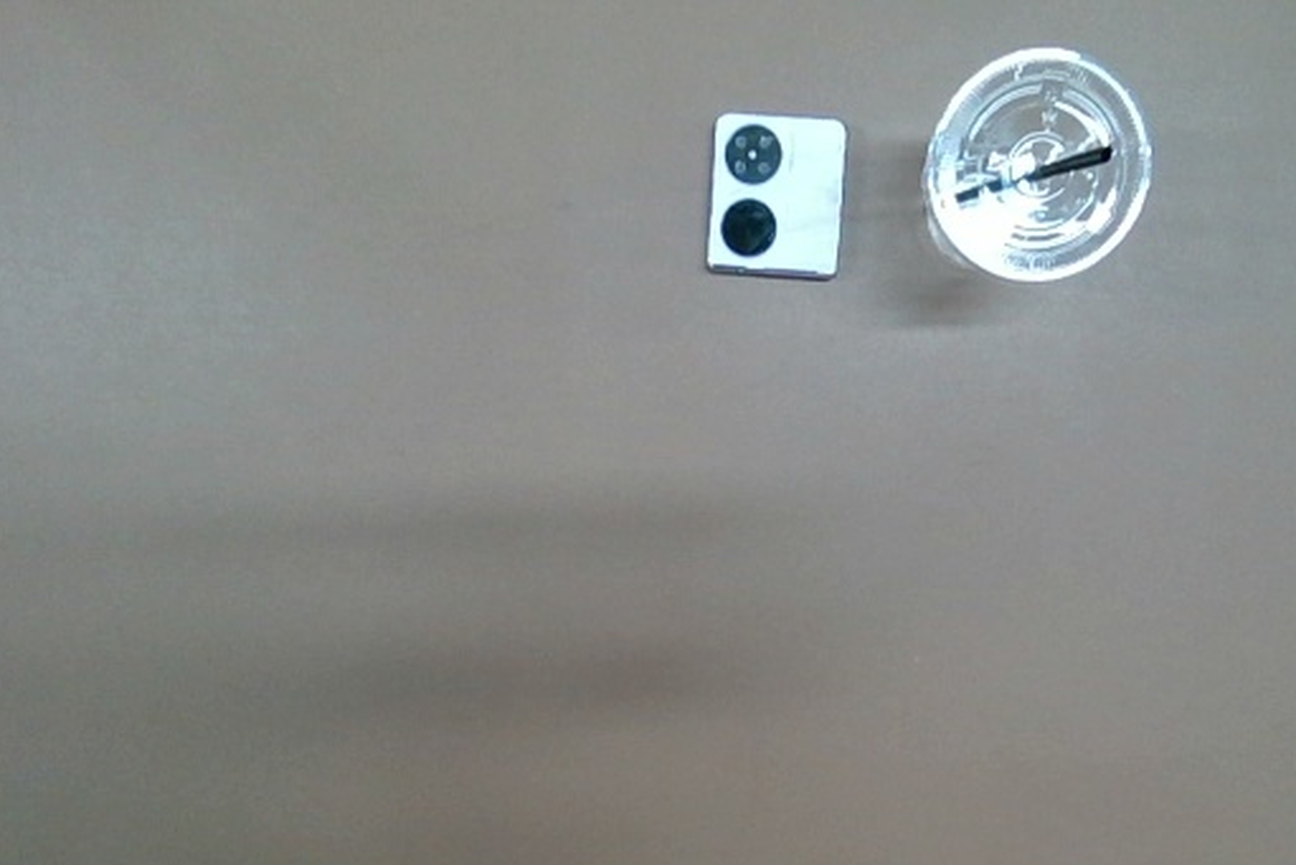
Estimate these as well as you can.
Question: Determine the physical width of the phone seen at (774, 163). Measure in centimeters. Tell me briefly.
Answer: roughly 7.5 cm

